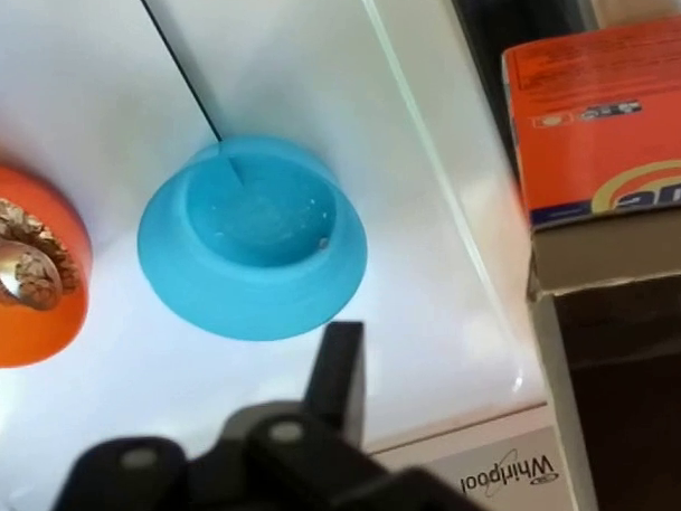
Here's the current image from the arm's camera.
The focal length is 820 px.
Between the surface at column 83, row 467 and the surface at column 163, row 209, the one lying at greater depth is the surface at column 163, row 209.
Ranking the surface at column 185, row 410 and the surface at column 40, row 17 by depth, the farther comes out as the surface at column 185, row 410.
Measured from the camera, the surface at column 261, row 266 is 50.2 cm away.
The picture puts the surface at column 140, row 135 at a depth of 46.2 cm.
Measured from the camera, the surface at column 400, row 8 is 41.9 cm away.
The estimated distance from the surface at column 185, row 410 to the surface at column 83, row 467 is 47.6 cm.
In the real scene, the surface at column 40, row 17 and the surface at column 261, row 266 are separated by 17.7 cm, point to point.
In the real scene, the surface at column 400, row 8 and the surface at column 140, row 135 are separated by 15.8 cm, point to point.
